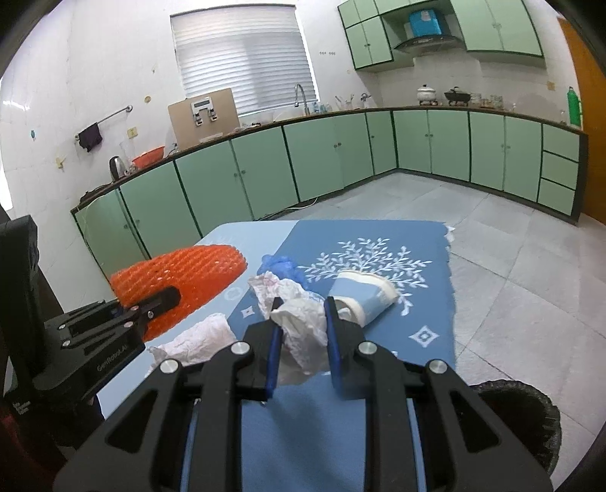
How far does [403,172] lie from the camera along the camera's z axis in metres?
2.42

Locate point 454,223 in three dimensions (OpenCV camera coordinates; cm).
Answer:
(100.1, -15.0, 129.9)

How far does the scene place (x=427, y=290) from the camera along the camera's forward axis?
27.9 centimetres

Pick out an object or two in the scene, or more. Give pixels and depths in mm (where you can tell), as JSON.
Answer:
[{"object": "black-lined bin", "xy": [523, 424]}, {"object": "tipped paper cup", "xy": [364, 295], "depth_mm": 255}, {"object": "crumpled white tissue", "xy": [303, 326], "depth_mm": 105}]

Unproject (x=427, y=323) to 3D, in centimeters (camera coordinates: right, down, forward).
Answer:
(14.6, 9.1, 23.6)

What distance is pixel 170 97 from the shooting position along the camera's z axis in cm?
152.7

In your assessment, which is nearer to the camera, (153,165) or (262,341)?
(262,341)

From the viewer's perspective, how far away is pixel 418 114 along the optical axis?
1873 millimetres

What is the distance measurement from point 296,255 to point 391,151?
2.40 m

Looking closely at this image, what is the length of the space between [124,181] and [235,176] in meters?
0.83

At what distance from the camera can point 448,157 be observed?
182.9cm

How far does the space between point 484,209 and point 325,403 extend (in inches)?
72.87

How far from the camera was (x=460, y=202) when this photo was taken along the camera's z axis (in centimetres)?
153.4

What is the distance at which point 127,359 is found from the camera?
92mm

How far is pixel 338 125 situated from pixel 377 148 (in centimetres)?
56.9

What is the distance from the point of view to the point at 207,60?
5.093 feet

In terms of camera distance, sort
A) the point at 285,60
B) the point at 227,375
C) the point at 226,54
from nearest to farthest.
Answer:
the point at 227,375
the point at 226,54
the point at 285,60

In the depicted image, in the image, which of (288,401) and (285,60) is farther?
(285,60)
